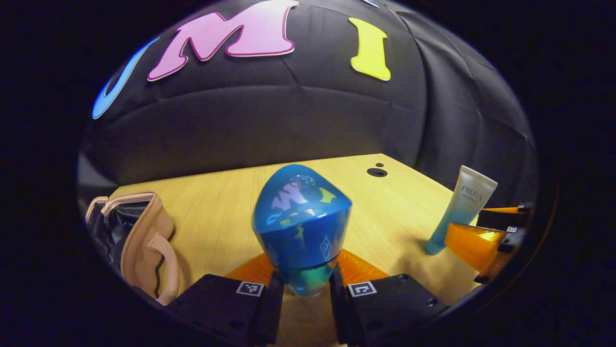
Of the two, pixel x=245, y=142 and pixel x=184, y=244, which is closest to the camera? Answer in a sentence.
Pixel x=245, y=142 and pixel x=184, y=244 differ in depth, and the closer of them is pixel x=184, y=244.
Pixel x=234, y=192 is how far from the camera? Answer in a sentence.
From where the picture was taken, pixel x=234, y=192 is about 11.6 inches away.
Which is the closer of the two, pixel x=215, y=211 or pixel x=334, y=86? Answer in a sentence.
Of pixel x=215, y=211 and pixel x=334, y=86, the one in front from the camera's view is pixel x=215, y=211.
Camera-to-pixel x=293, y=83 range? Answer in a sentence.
The distance between the camera and pixel x=293, y=83 comes out to 10.9 inches.
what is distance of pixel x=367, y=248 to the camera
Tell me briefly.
The range from the camera to pixel x=367, y=248 is 7.2 inches.
